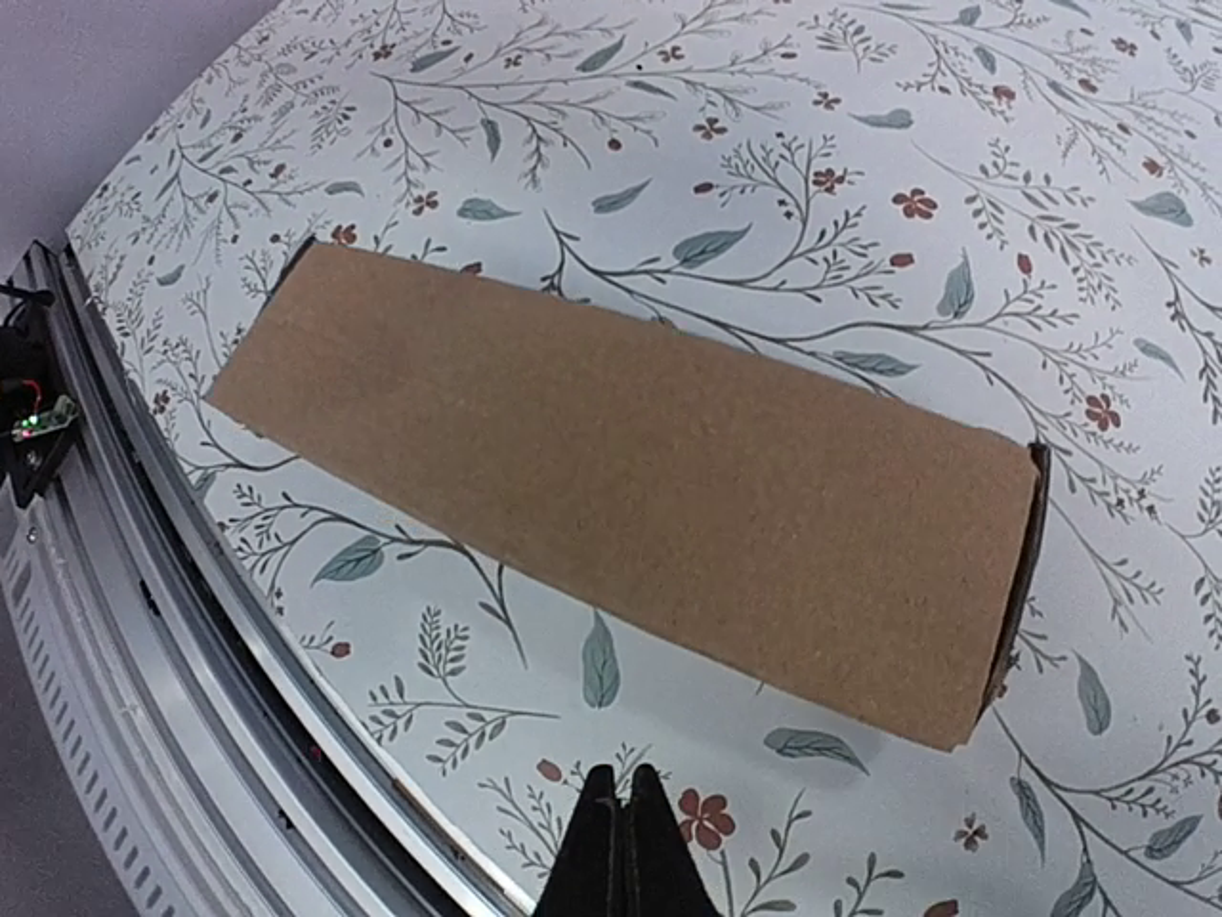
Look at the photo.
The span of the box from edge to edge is 2.0 inches.
